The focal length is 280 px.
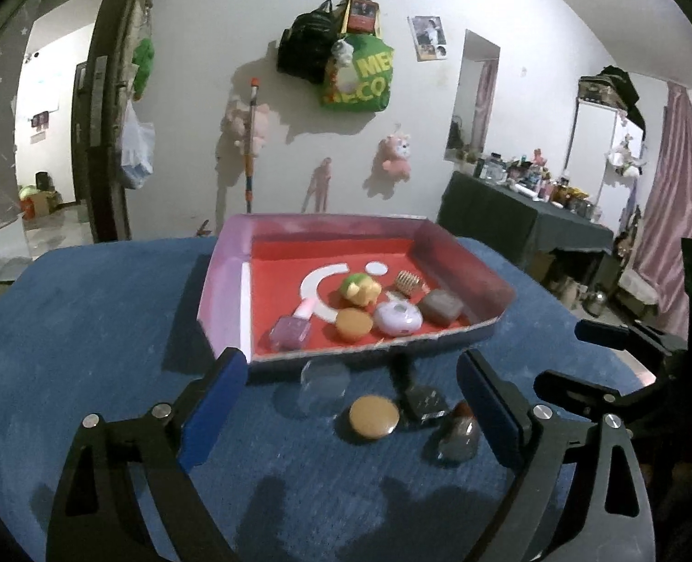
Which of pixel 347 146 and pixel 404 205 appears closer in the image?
pixel 347 146

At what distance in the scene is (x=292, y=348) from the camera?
0.816ft

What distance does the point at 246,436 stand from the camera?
178 millimetres

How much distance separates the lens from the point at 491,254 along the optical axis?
55.3 centimetres

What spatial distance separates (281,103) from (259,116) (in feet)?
0.457

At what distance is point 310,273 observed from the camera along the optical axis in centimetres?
38.1

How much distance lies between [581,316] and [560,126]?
1.546 meters

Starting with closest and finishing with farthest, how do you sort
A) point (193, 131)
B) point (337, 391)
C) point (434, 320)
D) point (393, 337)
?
point (337, 391), point (393, 337), point (434, 320), point (193, 131)

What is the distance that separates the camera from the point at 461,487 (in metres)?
0.155

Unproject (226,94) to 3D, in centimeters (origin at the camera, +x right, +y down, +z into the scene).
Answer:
(-55.7, -85.5, 101.2)

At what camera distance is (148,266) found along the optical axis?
343 millimetres

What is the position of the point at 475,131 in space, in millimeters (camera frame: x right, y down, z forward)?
(794, -918, 1434)

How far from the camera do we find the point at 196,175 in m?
1.181

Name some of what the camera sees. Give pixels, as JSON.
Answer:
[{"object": "tray", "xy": [224, 302]}]

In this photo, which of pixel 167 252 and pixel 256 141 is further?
pixel 256 141

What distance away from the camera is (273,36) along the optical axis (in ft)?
2.961

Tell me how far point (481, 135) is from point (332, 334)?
5.702 feet

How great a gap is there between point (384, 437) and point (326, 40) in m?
1.260
